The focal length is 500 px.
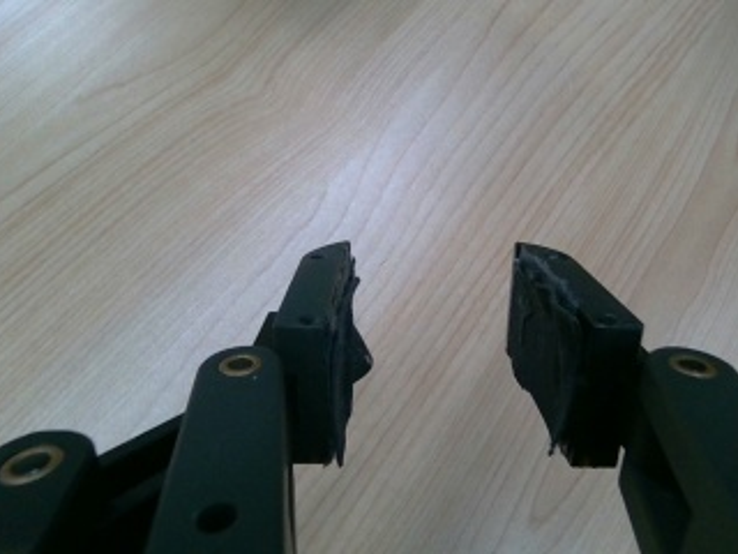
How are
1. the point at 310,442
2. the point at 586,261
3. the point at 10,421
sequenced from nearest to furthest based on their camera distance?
the point at 310,442
the point at 10,421
the point at 586,261

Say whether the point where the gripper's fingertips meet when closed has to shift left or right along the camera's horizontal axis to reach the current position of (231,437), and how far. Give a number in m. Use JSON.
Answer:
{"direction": "left", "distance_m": 0.029}

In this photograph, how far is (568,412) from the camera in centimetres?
8.0

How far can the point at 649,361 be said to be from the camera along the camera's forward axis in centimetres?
7.2

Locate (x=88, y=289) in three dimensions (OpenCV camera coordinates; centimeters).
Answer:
(-9.6, 0.4, 17.3)

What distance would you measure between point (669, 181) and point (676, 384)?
180mm

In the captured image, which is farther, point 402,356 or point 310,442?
point 402,356

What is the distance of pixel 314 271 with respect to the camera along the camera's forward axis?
9.6 cm

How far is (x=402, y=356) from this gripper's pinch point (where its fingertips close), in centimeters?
7.2

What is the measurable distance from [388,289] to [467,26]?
0.427 ft

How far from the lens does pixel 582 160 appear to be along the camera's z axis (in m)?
0.211

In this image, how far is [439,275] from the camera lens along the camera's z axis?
0.189 m

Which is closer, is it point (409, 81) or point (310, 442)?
point (310, 442)

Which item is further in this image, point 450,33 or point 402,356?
point 450,33

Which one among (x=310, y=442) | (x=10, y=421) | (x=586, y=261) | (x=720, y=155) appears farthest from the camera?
(x=720, y=155)

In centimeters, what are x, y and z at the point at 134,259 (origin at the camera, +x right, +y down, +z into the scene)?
(-8.2, -0.6, 17.8)

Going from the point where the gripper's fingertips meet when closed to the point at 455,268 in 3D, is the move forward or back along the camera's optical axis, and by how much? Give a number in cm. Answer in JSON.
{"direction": "forward", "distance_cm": 7.9}

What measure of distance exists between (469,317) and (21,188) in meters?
0.168

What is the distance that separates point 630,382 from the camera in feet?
0.252

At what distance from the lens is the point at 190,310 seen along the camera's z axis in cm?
17.5

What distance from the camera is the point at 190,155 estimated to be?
0.629 feet

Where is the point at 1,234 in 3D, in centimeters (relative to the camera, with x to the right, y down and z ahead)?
(-12.7, -1.5, 17.5)

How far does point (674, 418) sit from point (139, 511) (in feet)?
0.227

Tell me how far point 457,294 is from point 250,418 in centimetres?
13.3

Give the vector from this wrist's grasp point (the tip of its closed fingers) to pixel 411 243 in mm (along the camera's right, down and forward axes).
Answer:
(3, -15, 80)

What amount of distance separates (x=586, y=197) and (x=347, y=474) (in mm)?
145

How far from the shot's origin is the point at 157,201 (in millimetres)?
185
